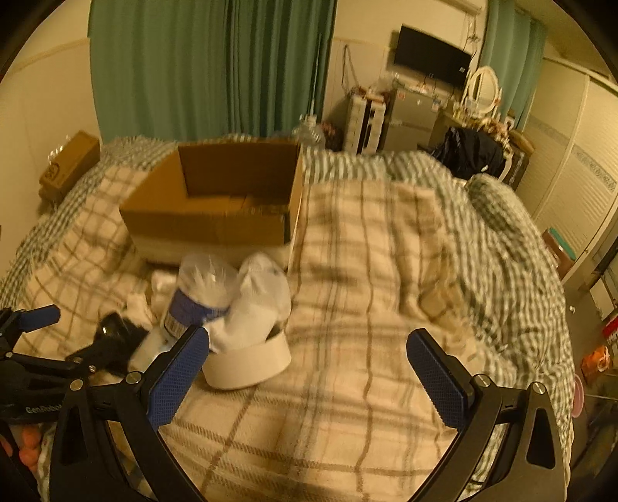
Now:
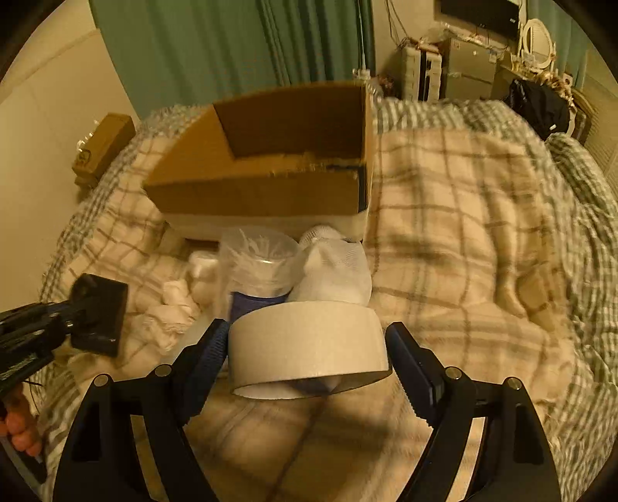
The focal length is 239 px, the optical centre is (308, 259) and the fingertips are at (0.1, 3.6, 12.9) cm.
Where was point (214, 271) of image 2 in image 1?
[171, 288]
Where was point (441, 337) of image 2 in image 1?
[348, 334]
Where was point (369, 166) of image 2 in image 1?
[293, 212]
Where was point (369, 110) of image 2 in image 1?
[300, 166]
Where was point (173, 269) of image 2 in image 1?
[134, 285]
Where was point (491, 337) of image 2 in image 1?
[390, 333]
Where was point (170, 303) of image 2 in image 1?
[135, 312]
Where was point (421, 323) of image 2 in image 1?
[331, 325]
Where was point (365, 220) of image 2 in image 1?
[290, 252]
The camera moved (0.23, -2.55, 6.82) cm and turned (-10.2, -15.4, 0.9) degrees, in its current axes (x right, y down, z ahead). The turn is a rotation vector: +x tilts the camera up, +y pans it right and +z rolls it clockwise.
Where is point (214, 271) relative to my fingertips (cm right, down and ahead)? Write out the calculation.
Match in image 1: (171, 288)
Lens distortion: too large to triangulate
Estimated depth ≈ 22.5 cm
Right of the camera ≈ -9.4 cm
Down from the camera ≈ 1.2 cm
From the fingertips = (right, down, depth) - fingertips = (-9.4, 1.2, 22.5) - (0.1, 3.6, 12.9) = (-9.5, -2.4, 9.6) cm
Would closing now pinch that exact spot? no
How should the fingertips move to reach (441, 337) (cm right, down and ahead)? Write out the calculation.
Match in image 1: (348, 334)
Lens distortion: too large to triangulate
Estimated depth ≈ 14.9 cm
Right of the camera ≈ 9.7 cm
Down from the camera ≈ 5.7 cm
From the fingertips = (right, down, depth) - fingertips = (9.7, 5.7, 14.9) - (0.1, 3.6, 12.9) = (9.6, 2.1, 2.0) cm
Would closing now pinch that exact spot? no
